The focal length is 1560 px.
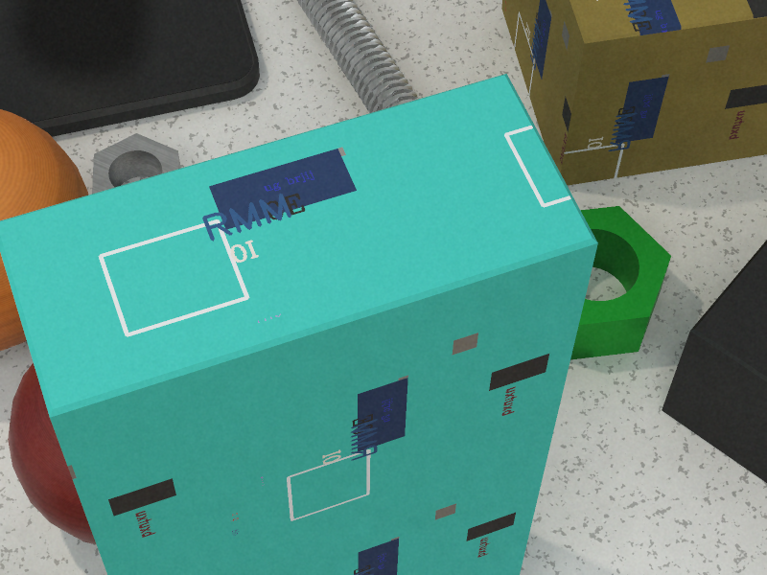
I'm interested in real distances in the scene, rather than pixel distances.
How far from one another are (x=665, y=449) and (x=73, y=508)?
0.166 meters

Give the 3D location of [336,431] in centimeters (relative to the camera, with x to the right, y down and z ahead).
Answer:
(-0.9, 2.6, 28.2)

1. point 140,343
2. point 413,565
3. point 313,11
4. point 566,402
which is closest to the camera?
point 140,343

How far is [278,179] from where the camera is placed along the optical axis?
264 mm

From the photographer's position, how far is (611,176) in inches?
19.28

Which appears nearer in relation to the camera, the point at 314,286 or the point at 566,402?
the point at 314,286

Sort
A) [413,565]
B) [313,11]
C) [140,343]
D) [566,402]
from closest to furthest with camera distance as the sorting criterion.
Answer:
[140,343]
[413,565]
[566,402]
[313,11]

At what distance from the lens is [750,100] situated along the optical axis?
1.539ft

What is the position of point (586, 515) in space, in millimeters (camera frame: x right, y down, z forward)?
(56, 63, 431)

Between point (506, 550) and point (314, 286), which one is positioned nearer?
point (314, 286)

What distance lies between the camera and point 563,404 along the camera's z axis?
17.68 inches

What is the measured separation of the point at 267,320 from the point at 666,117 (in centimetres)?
24.8

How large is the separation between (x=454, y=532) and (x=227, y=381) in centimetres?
10.9

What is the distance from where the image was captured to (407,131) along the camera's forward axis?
0.270 m

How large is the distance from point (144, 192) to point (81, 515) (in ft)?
0.493

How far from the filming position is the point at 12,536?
42.6cm

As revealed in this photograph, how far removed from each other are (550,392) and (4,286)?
0.568ft

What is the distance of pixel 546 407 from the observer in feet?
1.009

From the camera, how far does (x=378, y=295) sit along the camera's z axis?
0.253m

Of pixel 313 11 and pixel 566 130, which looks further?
pixel 313 11

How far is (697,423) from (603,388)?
0.029m

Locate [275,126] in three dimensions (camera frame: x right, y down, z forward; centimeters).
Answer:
(-3.5, -5.2, 50.1)

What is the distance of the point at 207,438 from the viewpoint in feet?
0.872
